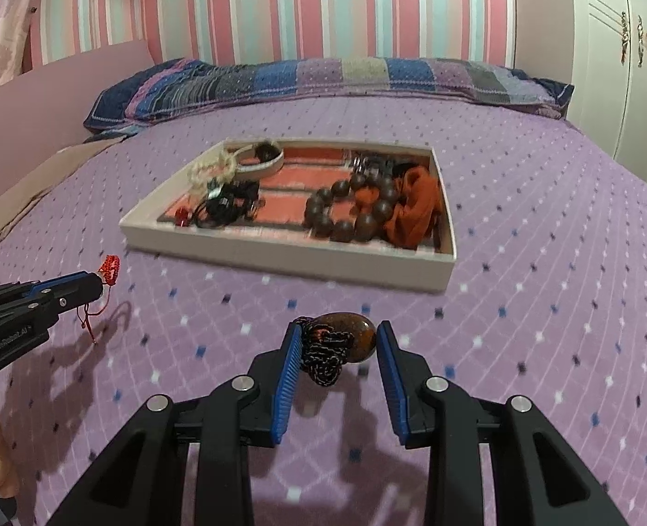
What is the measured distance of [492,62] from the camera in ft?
3.671

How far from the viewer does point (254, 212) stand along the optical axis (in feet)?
0.969

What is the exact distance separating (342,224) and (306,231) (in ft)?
0.132

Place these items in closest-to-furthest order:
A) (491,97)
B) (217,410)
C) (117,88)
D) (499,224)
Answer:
(217,410)
(499,224)
(491,97)
(117,88)

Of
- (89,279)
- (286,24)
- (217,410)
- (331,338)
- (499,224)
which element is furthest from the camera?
(286,24)

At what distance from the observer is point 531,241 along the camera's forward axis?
23.8 centimetres

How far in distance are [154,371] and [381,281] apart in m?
0.177

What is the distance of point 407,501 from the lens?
0.097 metres

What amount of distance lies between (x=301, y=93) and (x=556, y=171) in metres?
0.827

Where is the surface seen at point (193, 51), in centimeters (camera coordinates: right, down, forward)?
(-83.2, -131.3, 128.3)

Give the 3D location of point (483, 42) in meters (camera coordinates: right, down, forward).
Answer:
(0.884, -1.239, 1.053)

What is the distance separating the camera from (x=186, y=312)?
20.3 centimetres

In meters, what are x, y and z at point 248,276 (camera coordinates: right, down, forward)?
(-0.061, 0.011, 0.230)

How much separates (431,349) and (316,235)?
0.147m

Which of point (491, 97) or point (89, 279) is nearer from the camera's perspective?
point (89, 279)

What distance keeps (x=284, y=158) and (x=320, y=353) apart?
0.358 meters

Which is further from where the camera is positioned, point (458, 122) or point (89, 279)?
point (458, 122)

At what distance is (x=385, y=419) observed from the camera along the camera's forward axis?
0.443 feet

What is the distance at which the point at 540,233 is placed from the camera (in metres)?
0.247

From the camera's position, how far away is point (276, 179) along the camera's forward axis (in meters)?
0.363

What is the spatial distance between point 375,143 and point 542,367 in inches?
13.30

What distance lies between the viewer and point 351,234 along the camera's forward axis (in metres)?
0.249

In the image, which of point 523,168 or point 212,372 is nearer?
point 212,372
